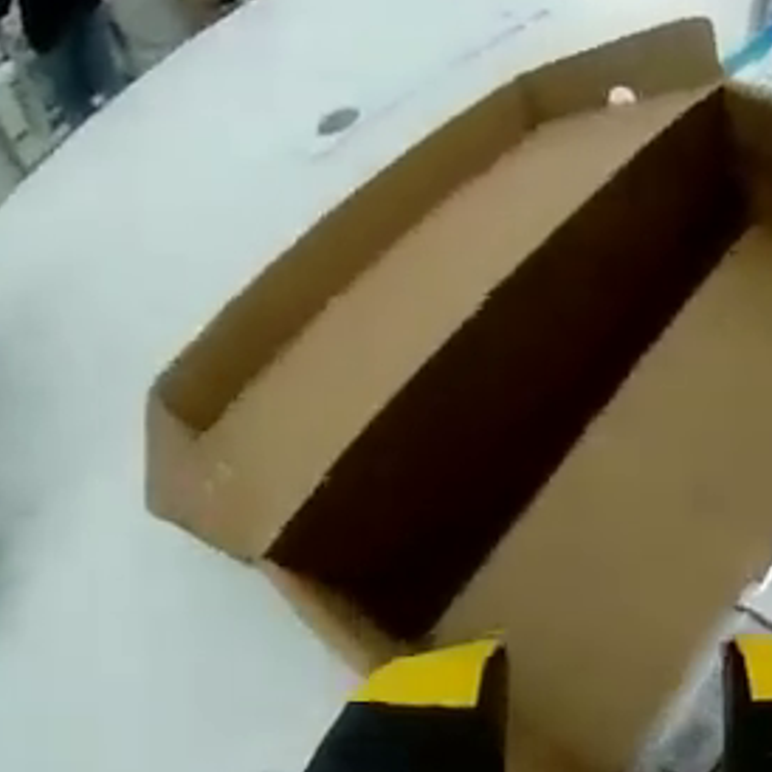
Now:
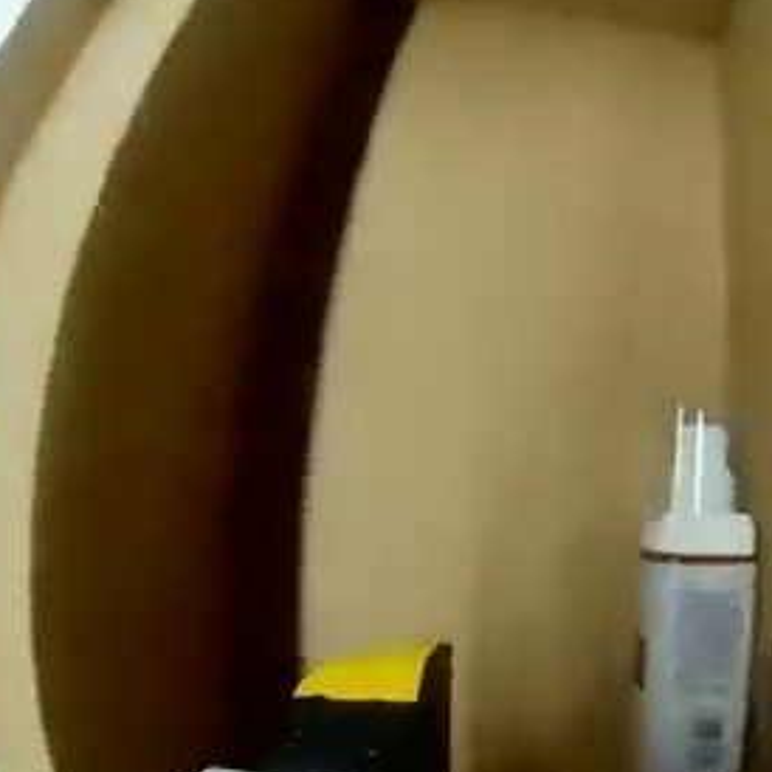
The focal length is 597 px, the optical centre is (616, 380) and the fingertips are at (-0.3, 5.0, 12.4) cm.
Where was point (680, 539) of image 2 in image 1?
[755, 600]
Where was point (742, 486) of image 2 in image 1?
out of view
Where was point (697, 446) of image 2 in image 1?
out of view
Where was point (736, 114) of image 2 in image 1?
out of view
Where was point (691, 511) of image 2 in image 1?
out of view
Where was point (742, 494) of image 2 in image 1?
out of view
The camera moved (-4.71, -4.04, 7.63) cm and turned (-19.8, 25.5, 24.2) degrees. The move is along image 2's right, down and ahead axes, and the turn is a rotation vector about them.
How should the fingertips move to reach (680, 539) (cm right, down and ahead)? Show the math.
Match in image 1: (755, 600)
Lens distortion: large, but it has little effect on this depth
Corrected for the turn = (755, 600) rotated by (19.8, -25.5, -24.2) degrees = (520, 369)
Shift in y = 369 - 539 = -170 px
Pixels from centre = 369 - 380 = -11 px
Depth = (focal length × move down - pixels from centre × move ahead) / shift = (597 × (-4.04) - (-11) × 7.63) / (-170) = (-2411.88 - (-83.93)) / (-170) = -2327.95 / (-170) = 13.7 cm
Right of the camera ≈ 1.5 cm
Down from the camera ≈ 3.8 cm
From the fingertips = (right, down, depth) - fingertips = (1.5, 3.8, 13.7) - (-0.3, 5.0, 12.4) = (1.8, -1.2, 1.3) cm
Between the fingers? maybe
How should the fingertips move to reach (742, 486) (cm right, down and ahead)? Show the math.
Match in image 1: out of view, so can't triangulate
Estimated depth ≈ 16.8 cm
Right of the camera = (x - centre x) × depth / focal length = (742 - 616) × 16.8 / 597 = 3.5 cm
Down from the camera = (y - centre y) × depth / focal length = (486 - 380) × 16.8 / 597 = 3.0 cm
From the fingertips = (right, down, depth) - fingertips = (3.5, 3.0, 16.8) - (-0.3, 5.0, 12.4) = (3.8, -2.0, 4.4) cm
Between the fingers? no
